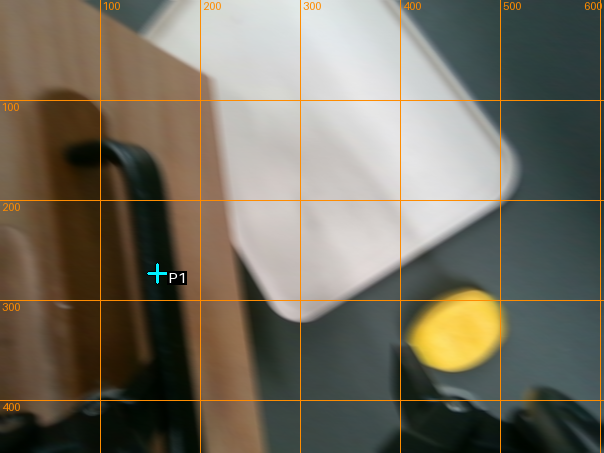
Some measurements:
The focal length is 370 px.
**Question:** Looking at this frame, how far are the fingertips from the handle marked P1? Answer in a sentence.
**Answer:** Distance is 65 mm.

